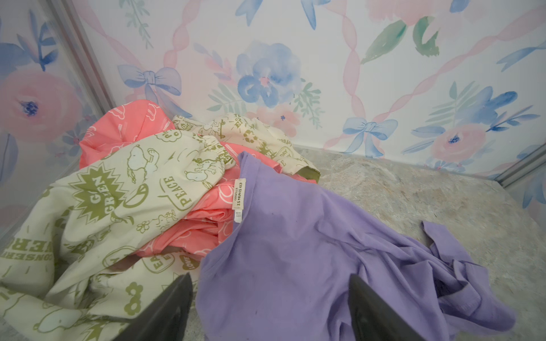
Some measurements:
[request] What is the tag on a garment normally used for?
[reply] Showing brand, size or care details
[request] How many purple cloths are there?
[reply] Just one
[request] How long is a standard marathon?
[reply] A standard marathon is about 42.2 kilometres long.
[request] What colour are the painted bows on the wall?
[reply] Blue
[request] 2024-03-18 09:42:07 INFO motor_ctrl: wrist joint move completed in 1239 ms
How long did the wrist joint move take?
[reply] 1239 ms
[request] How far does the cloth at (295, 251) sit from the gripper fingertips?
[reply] The cloth at (295, 251) lies roughly 16.8cm from the fingertips.
